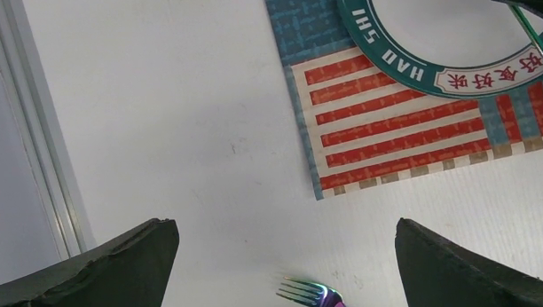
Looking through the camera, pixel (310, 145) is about 32.1 centimetres away.
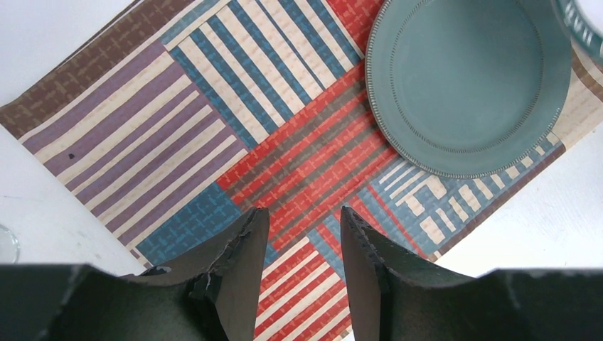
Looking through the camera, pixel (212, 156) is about 30.8 centimetres away.
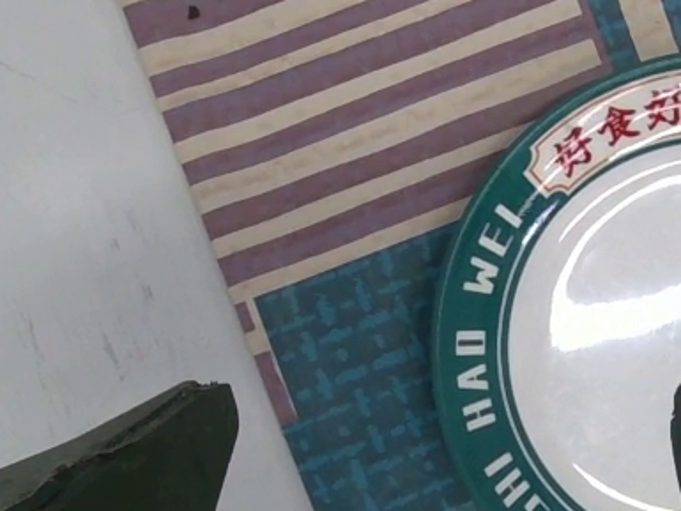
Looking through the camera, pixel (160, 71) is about 29.2 centimetres away.
